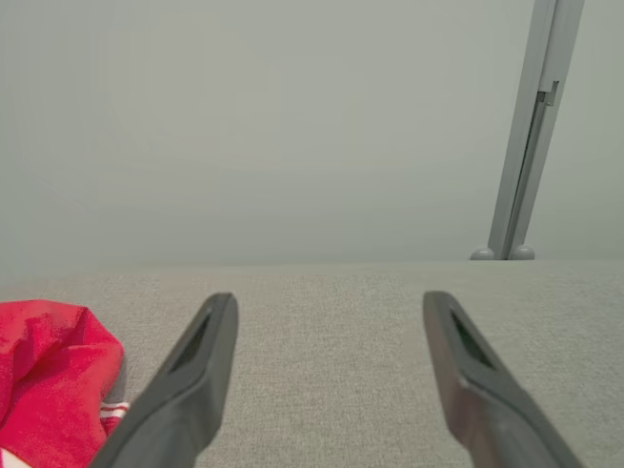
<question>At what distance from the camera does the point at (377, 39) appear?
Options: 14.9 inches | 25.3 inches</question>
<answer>25.3 inches</answer>
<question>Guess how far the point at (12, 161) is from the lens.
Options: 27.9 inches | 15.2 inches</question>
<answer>27.9 inches</answer>
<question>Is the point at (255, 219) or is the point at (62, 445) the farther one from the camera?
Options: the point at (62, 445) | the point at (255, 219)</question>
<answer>the point at (255, 219)</answer>
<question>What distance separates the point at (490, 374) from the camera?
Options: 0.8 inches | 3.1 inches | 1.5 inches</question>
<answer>3.1 inches</answer>
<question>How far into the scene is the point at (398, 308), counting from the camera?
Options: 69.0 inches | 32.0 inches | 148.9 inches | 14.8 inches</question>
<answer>14.8 inches</answer>
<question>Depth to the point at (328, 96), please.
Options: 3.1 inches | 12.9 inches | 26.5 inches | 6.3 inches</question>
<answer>26.5 inches</answer>
